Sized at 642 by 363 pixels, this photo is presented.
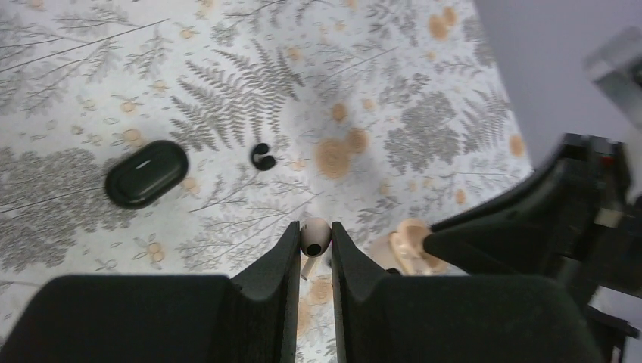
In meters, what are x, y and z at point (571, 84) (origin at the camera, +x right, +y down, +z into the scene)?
(0.408, -0.165, 0.526)

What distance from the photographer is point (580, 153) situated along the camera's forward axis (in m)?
0.18

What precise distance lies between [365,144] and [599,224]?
0.833ft

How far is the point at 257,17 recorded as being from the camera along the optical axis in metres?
0.34

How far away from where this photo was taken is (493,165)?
0.51 metres

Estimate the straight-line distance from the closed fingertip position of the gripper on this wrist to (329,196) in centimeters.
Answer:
20.9

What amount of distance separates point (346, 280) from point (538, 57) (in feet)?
2.08

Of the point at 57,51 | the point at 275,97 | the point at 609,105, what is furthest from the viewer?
the point at 609,105

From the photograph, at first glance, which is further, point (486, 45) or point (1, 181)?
point (486, 45)

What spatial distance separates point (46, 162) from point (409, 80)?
0.40 metres

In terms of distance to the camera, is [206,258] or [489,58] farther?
[489,58]

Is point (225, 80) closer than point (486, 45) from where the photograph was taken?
Yes

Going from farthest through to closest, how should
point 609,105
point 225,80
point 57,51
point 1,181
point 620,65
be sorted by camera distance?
point 609,105 > point 225,80 > point 57,51 > point 1,181 > point 620,65

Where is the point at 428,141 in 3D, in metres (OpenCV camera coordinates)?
(0.143, -0.059, 0.442)

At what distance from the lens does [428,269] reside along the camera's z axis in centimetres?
25.3

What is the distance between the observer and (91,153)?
0.26m

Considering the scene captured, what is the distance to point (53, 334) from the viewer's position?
30mm

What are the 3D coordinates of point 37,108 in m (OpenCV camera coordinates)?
(-0.214, -0.057, 0.241)

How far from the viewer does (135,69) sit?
276 mm

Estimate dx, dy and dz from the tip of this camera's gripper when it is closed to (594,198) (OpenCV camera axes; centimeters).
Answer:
(13.6, -1.2, 0.9)

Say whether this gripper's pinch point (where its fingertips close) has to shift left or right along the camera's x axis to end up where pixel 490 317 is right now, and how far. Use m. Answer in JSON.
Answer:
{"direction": "right", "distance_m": 0.018}

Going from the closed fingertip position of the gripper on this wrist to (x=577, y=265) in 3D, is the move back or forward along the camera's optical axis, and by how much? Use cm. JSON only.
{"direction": "forward", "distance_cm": 2.8}

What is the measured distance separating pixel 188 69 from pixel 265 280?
27.7cm

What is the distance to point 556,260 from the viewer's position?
0.18 meters

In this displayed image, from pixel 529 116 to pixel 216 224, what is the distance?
22.30 inches

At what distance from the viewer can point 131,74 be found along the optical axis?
274mm

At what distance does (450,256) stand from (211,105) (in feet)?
0.81
